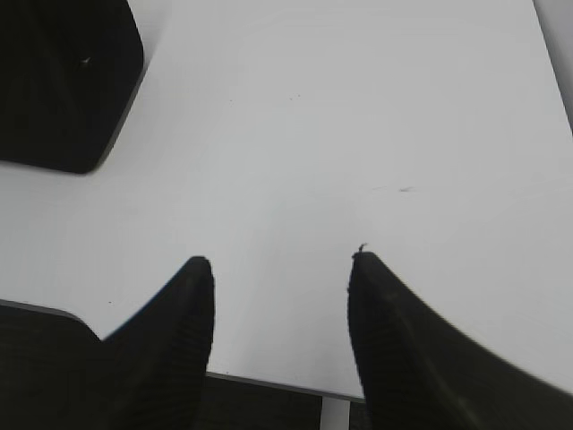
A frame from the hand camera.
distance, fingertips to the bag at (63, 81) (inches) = 10.5
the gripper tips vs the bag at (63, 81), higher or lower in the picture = lower
